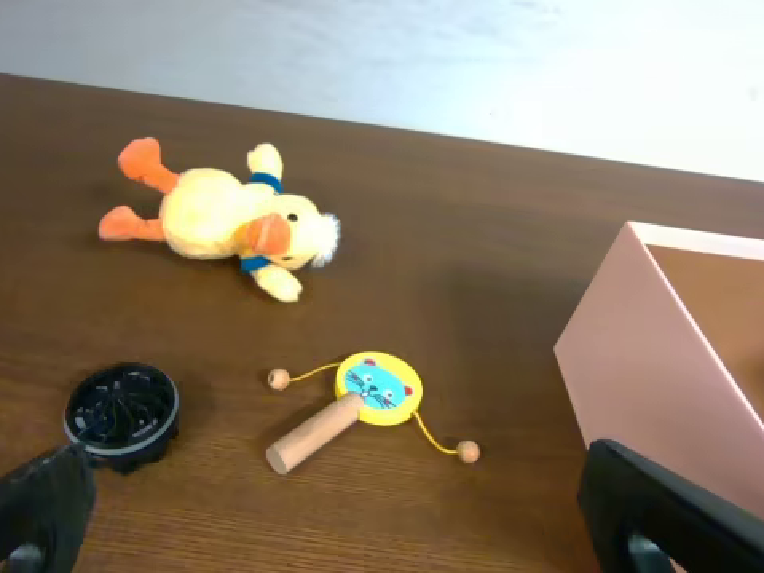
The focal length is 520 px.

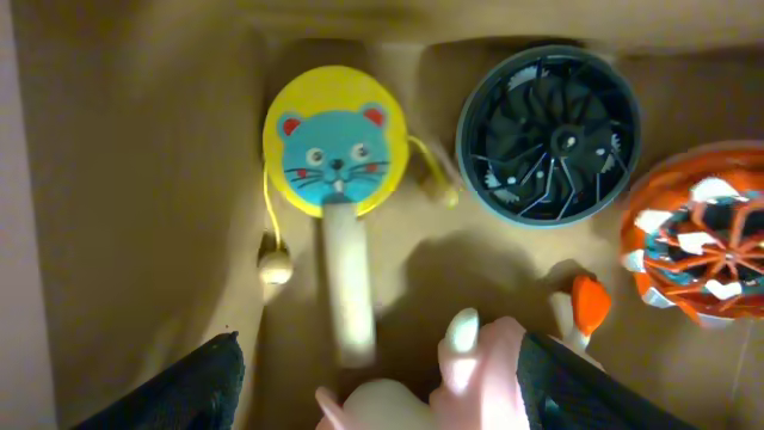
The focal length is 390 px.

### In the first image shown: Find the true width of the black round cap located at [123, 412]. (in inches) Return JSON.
{"answer_in": 2.1}

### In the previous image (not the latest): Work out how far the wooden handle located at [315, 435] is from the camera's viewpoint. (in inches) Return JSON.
{"answer_in": 10.0}

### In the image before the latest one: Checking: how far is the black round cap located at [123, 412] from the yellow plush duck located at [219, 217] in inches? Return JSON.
{"answer_in": 5.6}

